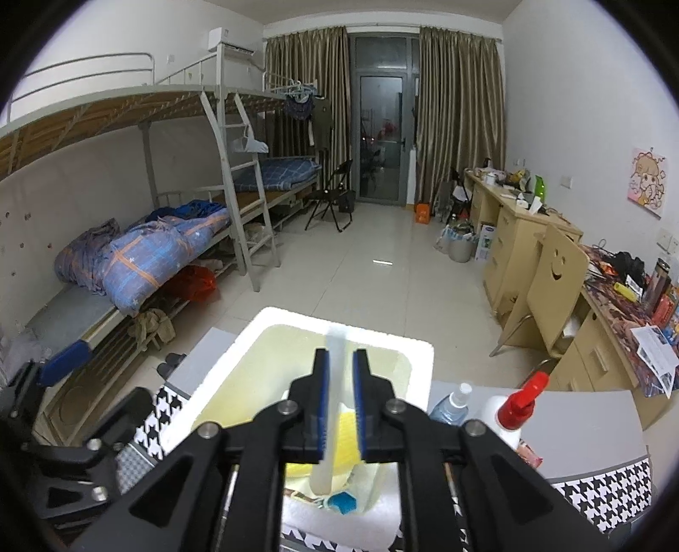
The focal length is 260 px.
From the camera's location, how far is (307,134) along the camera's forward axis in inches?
123.25

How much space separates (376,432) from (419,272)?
83.37 inches

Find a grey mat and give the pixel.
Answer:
(594, 420)

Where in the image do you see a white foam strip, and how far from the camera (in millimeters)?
[337, 356], 128 millimeters

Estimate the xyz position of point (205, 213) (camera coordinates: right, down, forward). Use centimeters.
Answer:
(-91.6, -51.5, 154.6)

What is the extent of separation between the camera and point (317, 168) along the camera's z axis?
10.434 ft

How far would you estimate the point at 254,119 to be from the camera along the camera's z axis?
295.8 cm

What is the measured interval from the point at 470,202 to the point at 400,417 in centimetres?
294.1

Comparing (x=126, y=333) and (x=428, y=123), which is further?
(x=428, y=123)

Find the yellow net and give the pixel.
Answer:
[346,442]

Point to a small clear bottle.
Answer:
(452,403)

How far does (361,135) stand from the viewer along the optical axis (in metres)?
3.19

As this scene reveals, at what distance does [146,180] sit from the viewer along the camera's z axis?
1711 mm

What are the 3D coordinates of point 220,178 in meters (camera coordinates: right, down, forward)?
(-1.441, -1.323, 2.688)

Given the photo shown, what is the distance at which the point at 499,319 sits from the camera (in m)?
1.56

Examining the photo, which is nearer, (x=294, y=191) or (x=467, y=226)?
(x=467, y=226)

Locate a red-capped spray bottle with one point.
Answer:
(515, 409)

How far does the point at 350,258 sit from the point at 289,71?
2.97 metres

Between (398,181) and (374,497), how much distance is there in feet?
12.37

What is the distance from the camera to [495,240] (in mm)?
1655

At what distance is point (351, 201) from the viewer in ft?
10.45

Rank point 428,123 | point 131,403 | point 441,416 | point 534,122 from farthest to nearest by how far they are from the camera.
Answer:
point 428,123 → point 534,122 → point 441,416 → point 131,403
